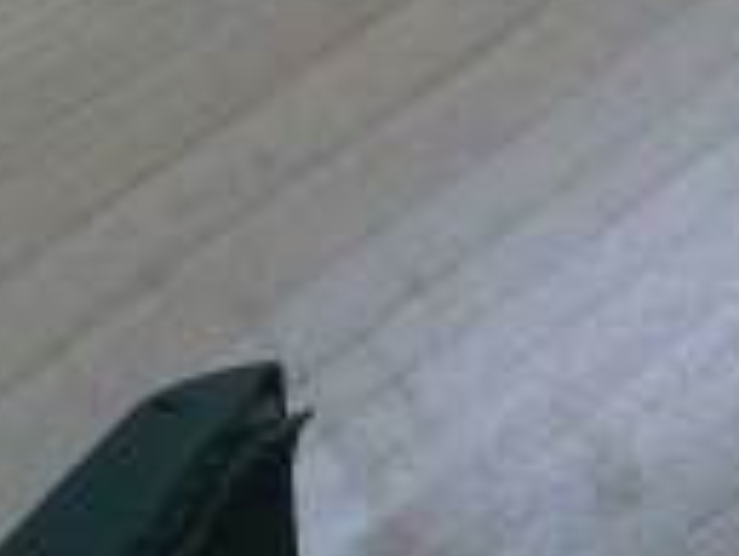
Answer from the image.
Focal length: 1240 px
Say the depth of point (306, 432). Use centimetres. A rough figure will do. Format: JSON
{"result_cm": 13}
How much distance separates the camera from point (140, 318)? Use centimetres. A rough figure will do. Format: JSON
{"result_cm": 14}
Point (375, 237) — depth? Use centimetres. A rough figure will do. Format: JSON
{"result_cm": 14}
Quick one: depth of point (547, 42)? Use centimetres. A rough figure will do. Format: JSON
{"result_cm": 14}
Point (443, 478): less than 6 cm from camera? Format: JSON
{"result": false}
